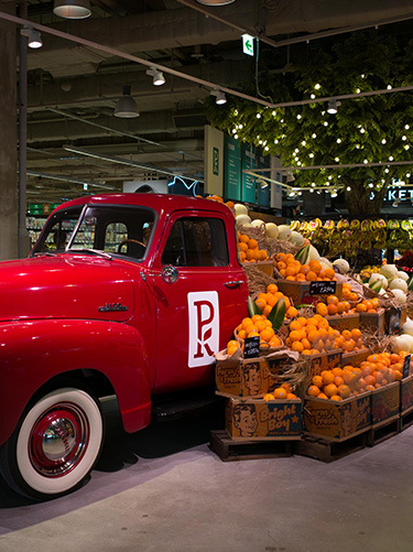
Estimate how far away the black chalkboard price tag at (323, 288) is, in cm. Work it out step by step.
Edges: (309, 288), (336, 288)
Physical size ≈ 24.8 cm
Size in pixels = 336 − 309 = 27 px
Focal length ≈ 570 px
Depth = focal length × physical size ÷ size in pixels = 570 × 24.8 ÷ 27 = 523.6 cm
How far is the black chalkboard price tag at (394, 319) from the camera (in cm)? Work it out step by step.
Edges: (393, 306), (393, 334)
Physical size ≈ 28.6 cm
Size in pixels = 334 − 306 = 28 px
Depth = focal length × physical size ÷ size in pixels = 570 × 28.6 ÷ 28 = 582.2 cm
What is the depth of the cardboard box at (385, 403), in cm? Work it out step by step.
Edges: (399, 382), (373, 425)
Physical size ≈ 40.7 cm
Size in pixels = √((399 − 373)² + (425 − 382)²) = 50 px
Depth = focal length × physical size ÷ size in pixels = 570 × 40.7 ÷ 50 = 464.0 cm
